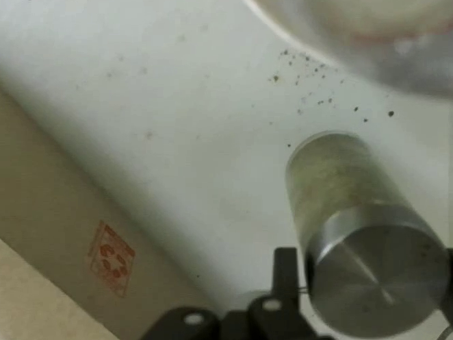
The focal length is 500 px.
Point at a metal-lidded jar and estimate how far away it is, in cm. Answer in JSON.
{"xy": [374, 251], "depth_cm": 15.2}
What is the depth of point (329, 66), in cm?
22.4
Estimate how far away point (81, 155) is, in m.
0.23
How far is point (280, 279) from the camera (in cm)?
14.0
